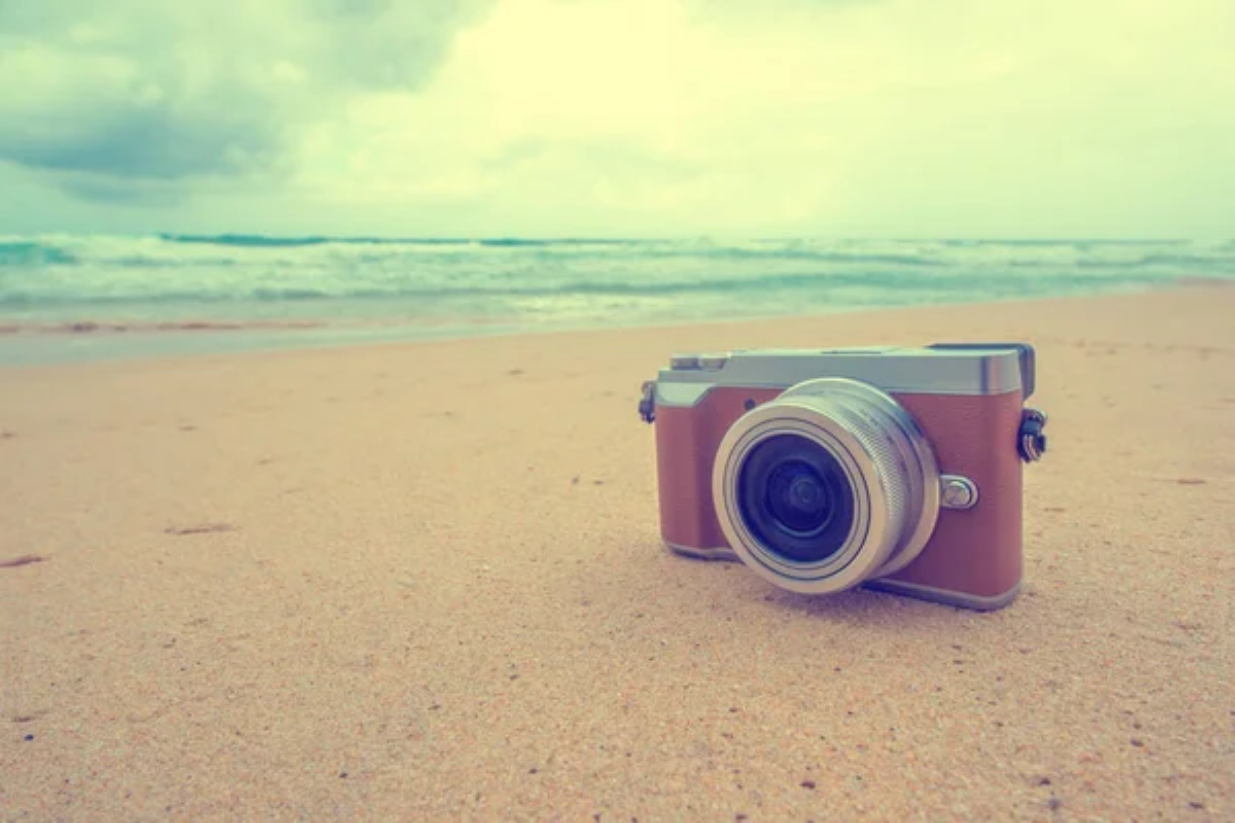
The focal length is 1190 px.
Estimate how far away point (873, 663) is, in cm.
31.8
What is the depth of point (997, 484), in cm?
33.0
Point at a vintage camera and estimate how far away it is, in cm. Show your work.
Pixel: (851, 463)
Edges: (657, 451), (1019, 480)
Size in the image = √((1019 − 657)² + (480 − 451)²) = 363 px
Actual size ≈ 10.3 cm
Depth = focal length × actual size / size in the image = 1190 × 10.3 / 363 = 33.8 cm
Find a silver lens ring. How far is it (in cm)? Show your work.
Pixel: (867, 474)
Edges: (721, 443), (937, 515)
Size in the image = √((937 − 721)² + (515 − 443)²) = 228 px
Actual size ≈ 6.3 cm
Depth = focal length × actual size / size in the image = 1190 × 6.3 / 228 = 32.9 cm
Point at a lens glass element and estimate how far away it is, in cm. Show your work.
Pixel: (795, 498)
Edges: (762, 441), (828, 556)
Size in the image = √((828 − 762)² + (556 − 441)²) = 133 px
Actual size ≈ 3.8 cm
Depth = focal length × actual size / size in the image = 1190 × 3.8 / 133 = 34.0 cm
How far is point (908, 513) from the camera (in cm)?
32.9
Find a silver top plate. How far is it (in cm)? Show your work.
Pixel: (855, 365)
Edges: (661, 373), (1032, 365)
Size in the image = √((1032 − 661)² + (373 − 365)²) = 371 px
Actual size ≈ 10.6 cm
Depth = focal length × actual size / size in the image = 1190 × 10.6 / 371 = 34.0 cm
